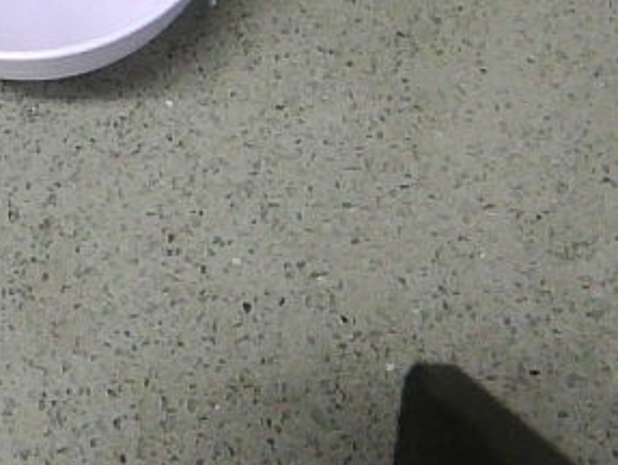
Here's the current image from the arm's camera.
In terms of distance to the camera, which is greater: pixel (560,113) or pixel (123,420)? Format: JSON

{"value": "pixel (560,113)"}

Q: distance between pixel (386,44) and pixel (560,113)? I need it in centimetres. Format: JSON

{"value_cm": 6.3}

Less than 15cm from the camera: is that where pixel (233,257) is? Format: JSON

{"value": false}

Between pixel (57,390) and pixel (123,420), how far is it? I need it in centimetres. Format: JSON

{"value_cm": 2.3}

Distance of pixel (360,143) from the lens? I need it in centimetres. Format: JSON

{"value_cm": 36.8}

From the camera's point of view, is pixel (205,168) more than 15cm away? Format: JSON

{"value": true}

